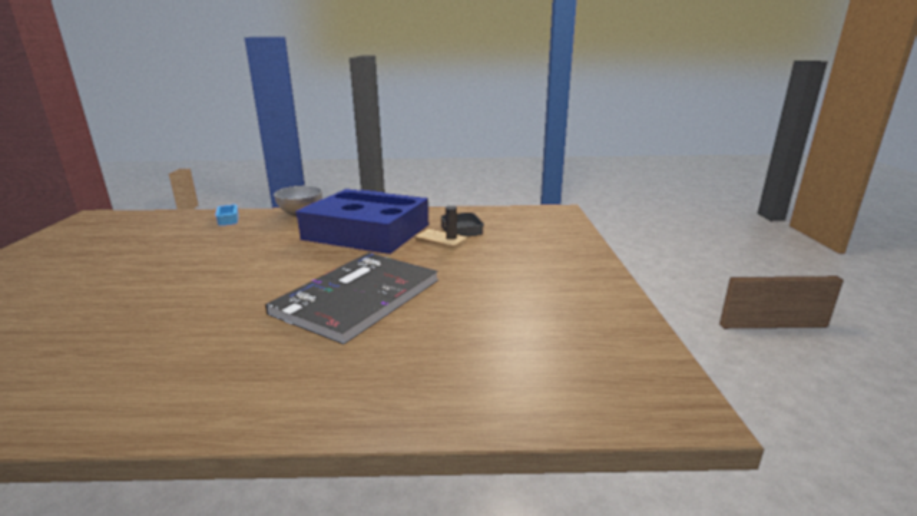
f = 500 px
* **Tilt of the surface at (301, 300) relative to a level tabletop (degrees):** 0
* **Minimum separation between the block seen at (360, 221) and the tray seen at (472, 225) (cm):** 2.3
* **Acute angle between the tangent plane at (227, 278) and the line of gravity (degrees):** 90
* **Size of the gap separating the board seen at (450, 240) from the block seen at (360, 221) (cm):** 1.3
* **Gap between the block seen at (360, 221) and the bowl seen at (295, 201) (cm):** 4.5
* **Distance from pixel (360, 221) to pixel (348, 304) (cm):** 23.5
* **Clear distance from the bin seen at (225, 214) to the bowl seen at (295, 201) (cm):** 8.2
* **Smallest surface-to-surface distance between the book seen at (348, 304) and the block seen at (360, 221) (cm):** 3.7
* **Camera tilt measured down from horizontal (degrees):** 24
